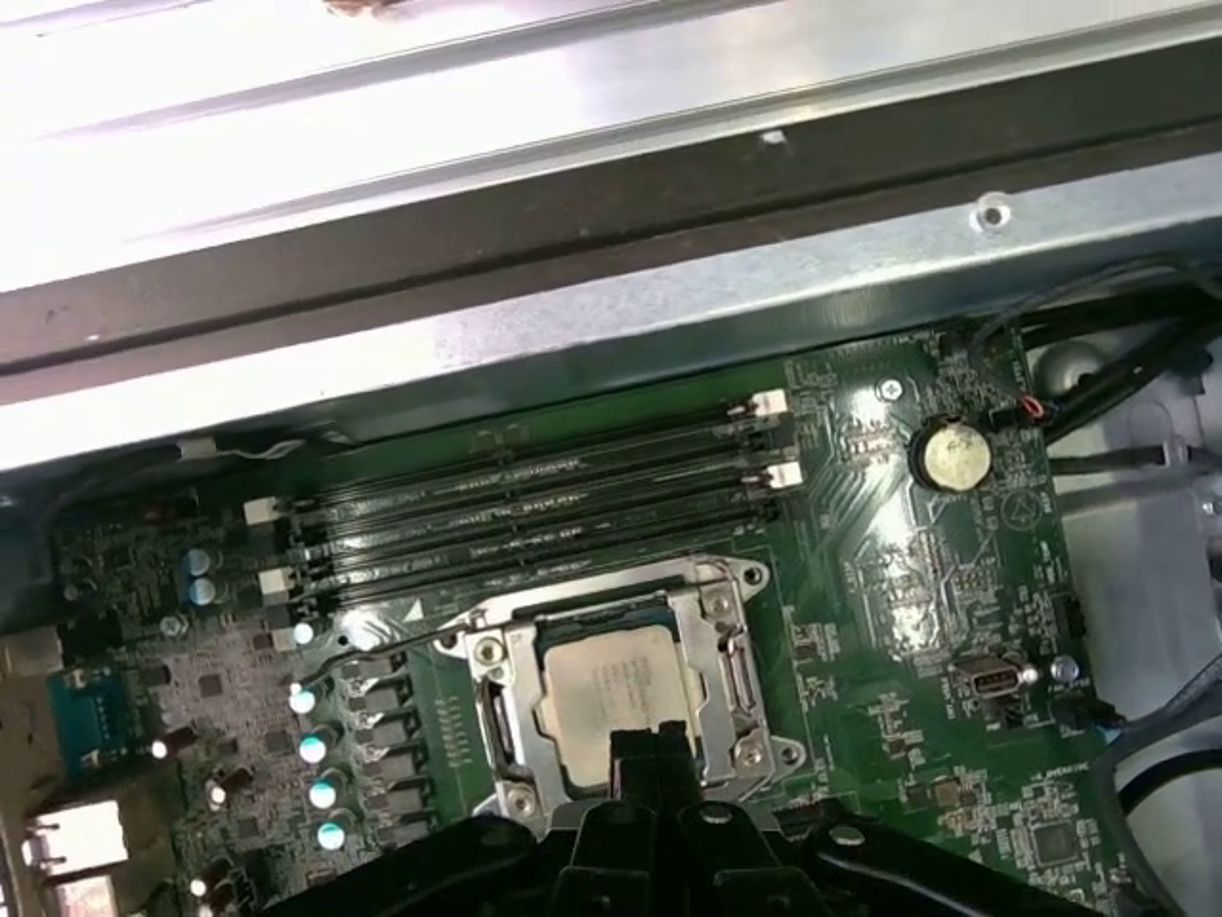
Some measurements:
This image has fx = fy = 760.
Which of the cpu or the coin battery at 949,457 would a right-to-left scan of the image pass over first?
The coin battery
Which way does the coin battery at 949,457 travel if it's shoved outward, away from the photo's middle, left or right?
Right
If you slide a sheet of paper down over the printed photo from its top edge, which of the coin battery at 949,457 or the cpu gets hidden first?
The coin battery
